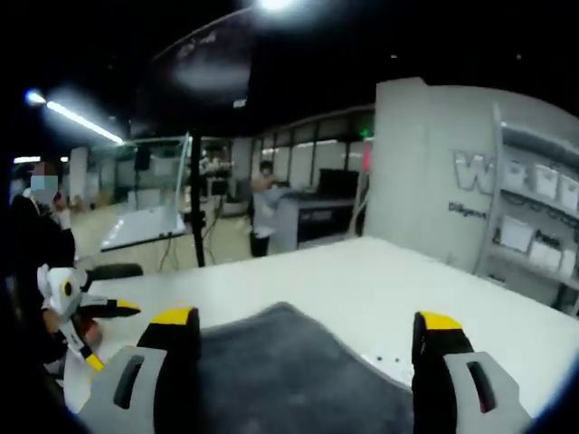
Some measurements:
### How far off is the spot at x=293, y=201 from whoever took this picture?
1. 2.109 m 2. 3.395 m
1

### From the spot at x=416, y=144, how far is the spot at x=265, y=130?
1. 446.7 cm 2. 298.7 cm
1

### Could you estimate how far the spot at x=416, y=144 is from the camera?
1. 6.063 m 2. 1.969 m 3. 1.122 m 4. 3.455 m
2

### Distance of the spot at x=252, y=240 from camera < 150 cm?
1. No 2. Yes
1

